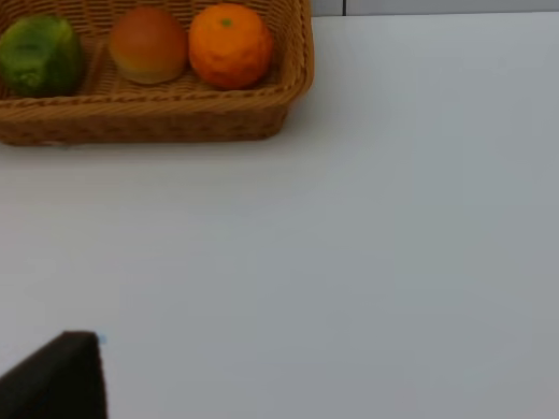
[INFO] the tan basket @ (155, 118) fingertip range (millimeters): 427
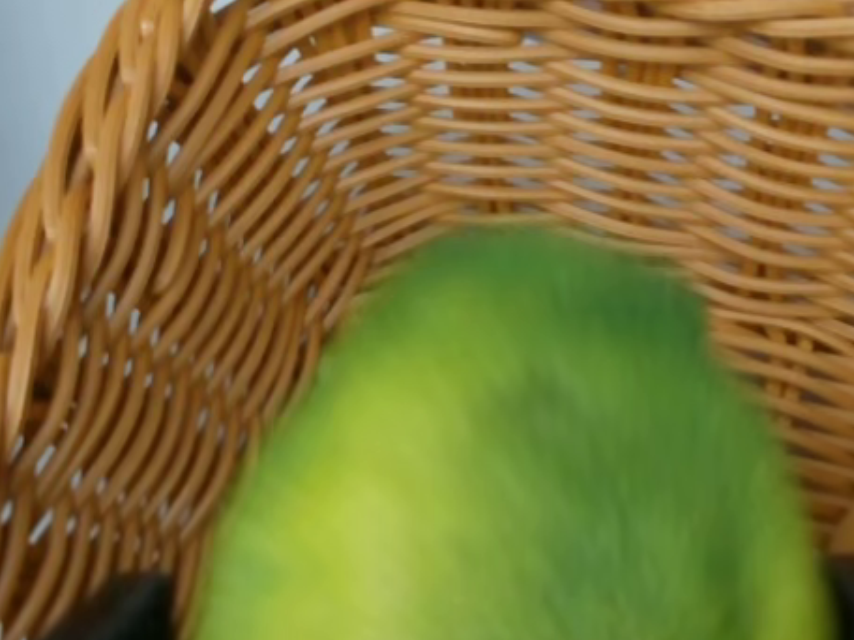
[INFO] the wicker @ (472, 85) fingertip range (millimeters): 105
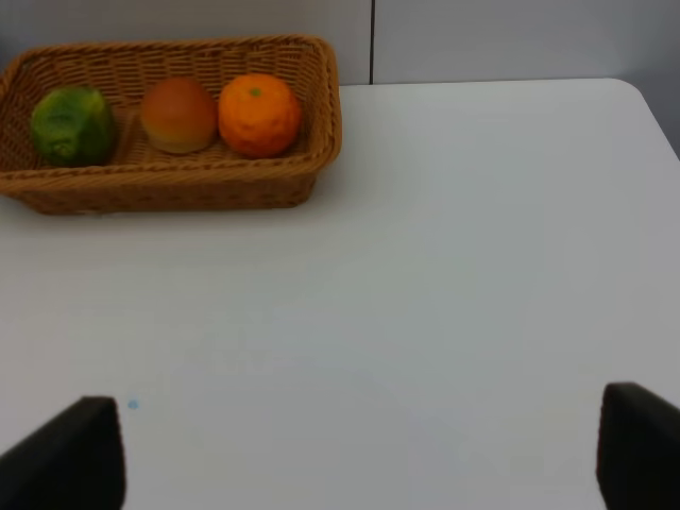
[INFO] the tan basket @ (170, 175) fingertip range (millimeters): 403
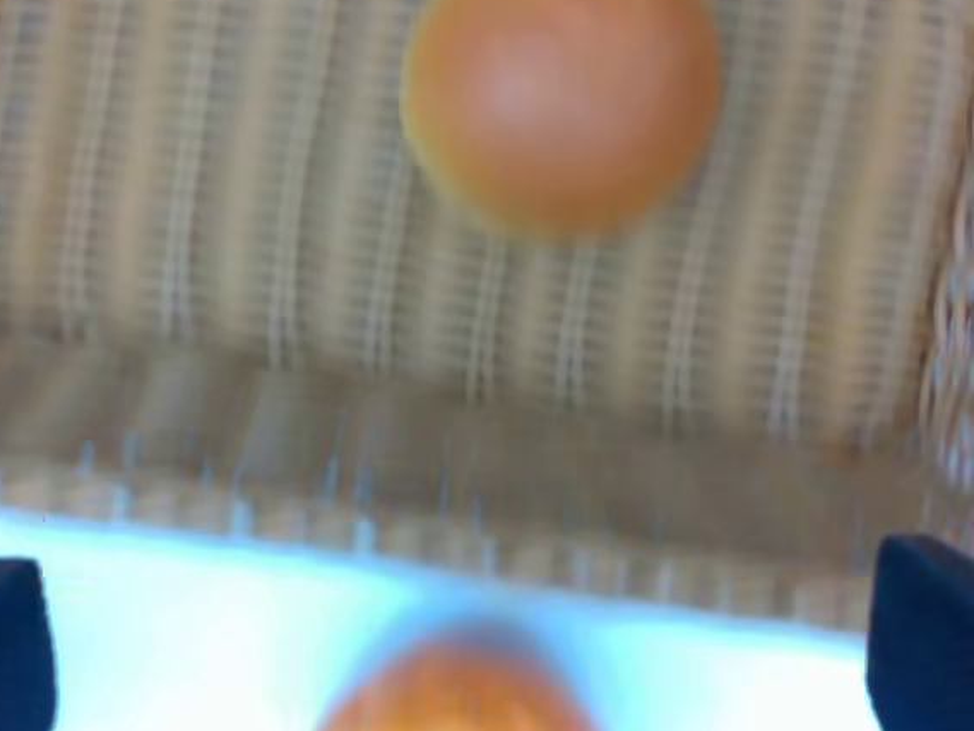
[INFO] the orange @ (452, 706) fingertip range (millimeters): 120
